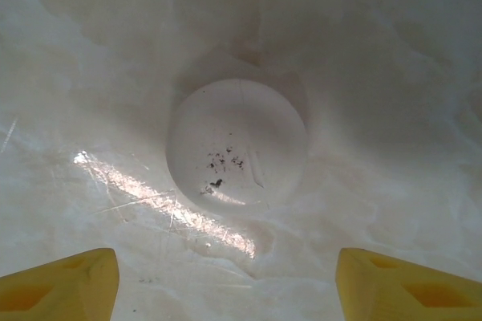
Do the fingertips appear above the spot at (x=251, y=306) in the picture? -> Yes.
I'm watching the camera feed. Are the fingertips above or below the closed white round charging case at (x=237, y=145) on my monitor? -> Below.
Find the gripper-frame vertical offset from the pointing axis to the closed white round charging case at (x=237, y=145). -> Up: 2.8cm.
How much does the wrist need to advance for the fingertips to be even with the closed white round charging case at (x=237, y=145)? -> About 2.3cm.
